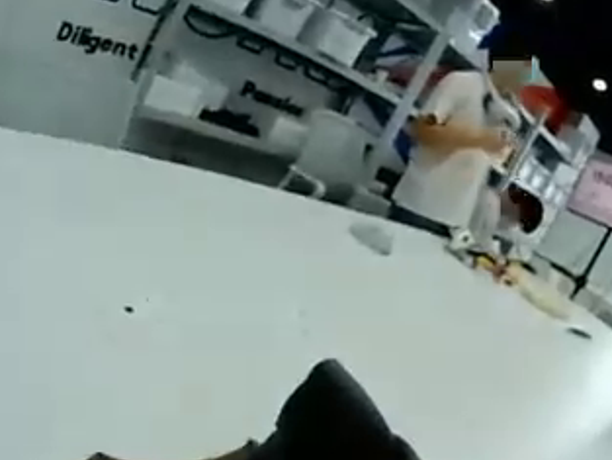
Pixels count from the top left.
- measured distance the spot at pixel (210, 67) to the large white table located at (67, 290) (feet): 7.7
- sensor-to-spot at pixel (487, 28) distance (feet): 8.3
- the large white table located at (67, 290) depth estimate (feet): 1.2
